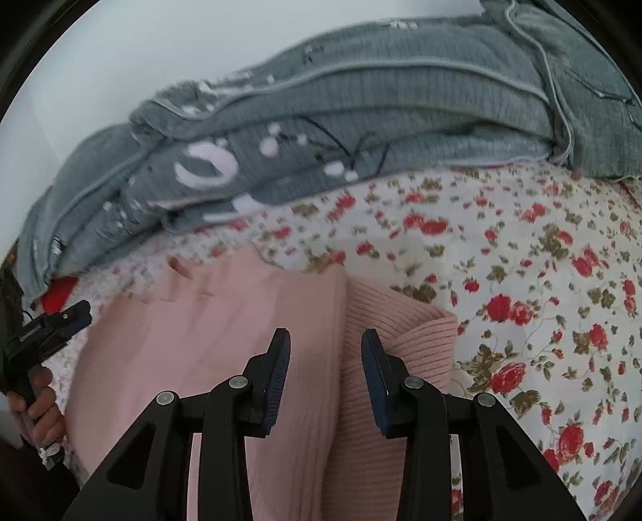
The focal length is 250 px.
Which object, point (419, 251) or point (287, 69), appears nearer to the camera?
point (419, 251)

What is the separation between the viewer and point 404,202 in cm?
22.4

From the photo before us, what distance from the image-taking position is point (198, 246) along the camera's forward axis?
309 millimetres

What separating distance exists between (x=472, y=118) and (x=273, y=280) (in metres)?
0.275

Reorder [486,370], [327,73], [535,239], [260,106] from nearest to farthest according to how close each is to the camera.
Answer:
[486,370]
[535,239]
[327,73]
[260,106]

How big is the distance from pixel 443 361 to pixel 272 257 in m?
0.185

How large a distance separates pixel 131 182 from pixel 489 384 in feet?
1.637

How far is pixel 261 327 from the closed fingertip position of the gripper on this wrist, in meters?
0.068

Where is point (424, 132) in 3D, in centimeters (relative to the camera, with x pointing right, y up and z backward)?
(10.9, 15.5, -22.6)

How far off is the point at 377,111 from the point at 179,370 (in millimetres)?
310

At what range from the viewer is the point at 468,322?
13.2cm

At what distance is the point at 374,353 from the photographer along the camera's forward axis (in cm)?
9.5

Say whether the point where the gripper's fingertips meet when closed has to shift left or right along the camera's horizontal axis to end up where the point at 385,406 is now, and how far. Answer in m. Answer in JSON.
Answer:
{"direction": "right", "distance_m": 0.018}

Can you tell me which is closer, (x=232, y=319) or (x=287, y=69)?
(x=232, y=319)

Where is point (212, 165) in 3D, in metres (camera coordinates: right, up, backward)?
(-0.143, 0.135, -0.267)

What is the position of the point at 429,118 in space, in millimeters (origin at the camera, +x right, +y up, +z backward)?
(112, 166, -211)

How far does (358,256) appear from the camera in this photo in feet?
0.666

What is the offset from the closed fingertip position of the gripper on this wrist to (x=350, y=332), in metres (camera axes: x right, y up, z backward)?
(0.014, 0.001, -0.014)

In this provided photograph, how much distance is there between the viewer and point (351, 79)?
193 millimetres

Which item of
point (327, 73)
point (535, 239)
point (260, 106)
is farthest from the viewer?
point (260, 106)

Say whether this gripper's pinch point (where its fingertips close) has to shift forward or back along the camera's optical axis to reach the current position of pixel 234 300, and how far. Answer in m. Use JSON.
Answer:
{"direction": "forward", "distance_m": 0.079}

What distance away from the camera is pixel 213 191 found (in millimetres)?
287

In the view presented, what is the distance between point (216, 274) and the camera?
9.36 inches

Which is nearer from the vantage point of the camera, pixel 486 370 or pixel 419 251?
pixel 486 370

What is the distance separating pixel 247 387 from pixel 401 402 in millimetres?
51

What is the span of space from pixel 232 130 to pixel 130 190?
8.34 inches

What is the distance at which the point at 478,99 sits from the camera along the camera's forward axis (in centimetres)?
17.3
